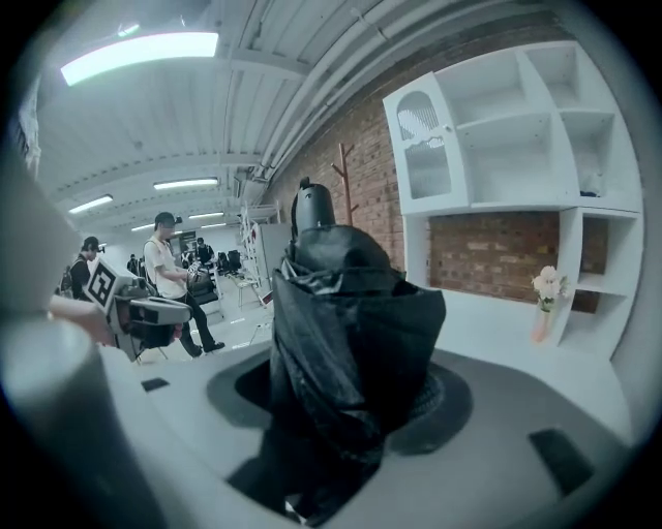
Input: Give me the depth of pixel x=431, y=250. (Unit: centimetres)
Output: approximately 87.5 cm
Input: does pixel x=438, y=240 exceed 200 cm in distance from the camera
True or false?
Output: false
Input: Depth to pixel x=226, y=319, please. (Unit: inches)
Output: approximately 92.6 in
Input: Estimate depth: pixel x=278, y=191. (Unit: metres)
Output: approximately 2.851 m
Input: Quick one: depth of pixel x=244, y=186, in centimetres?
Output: approximately 315.0 cm
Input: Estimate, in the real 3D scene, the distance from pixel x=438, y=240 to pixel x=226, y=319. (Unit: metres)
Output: approximately 3.176 m
